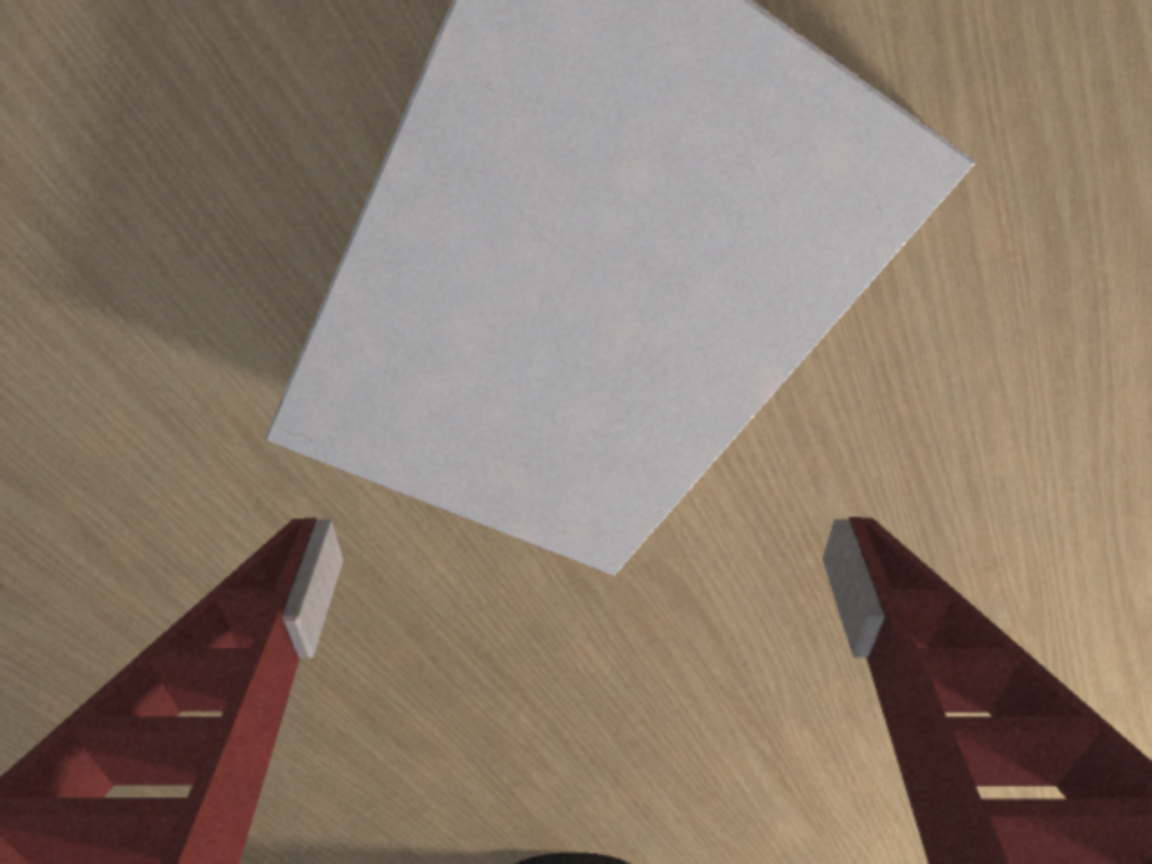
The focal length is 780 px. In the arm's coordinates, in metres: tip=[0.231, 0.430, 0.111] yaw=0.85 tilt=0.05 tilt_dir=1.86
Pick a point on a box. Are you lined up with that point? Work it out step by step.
Box: pixel (600, 260)
Going straight down, the gripper lands at: (572, 304)
Error right in the picture ≈ 0.007 m
Error up in the picture ≈ 0.012 m
Picture right, in the arm's axes = (cos(yaw), sin(yaw)) = (cos(0.85), sin(0.85)) = (0.660, 0.751)
Picture up, in the arm's axes = (-sin(yaw), cos(yaw)) = (-0.751, 0.660)
Move = error right × picture right + error up × picture up = 0.007 × (0.660, 0.751) + 0.012 × (-0.751, 0.660) = (-0.004, 0.013) m
New position = tip + move = (0.231, 0.430) + (-0.004, 0.013) = (0.227, 0.443) m
Length of the move = √((-0.004)² + 0.013²) = 0.014 m
Lined up (within 0.02 m)? 0.014 < 0.02, so yes
